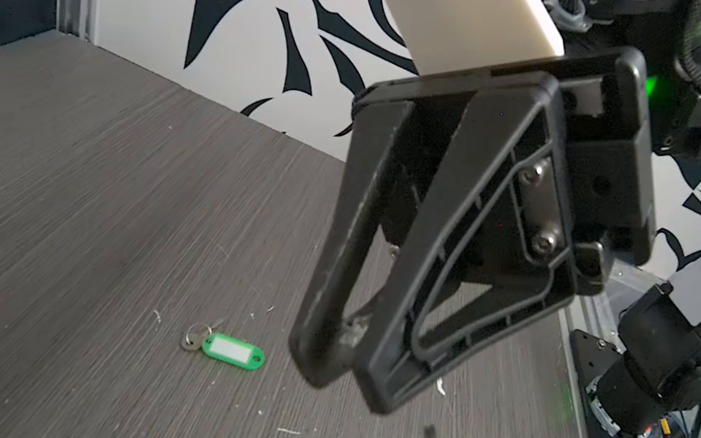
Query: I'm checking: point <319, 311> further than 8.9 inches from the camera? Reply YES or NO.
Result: NO
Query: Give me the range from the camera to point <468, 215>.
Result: 4.7 inches
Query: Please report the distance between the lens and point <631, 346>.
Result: 16.8 inches
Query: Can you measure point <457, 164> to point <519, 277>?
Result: 1.6 inches
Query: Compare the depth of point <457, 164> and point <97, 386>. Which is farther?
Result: point <97, 386>
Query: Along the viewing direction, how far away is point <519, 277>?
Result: 5.5 inches
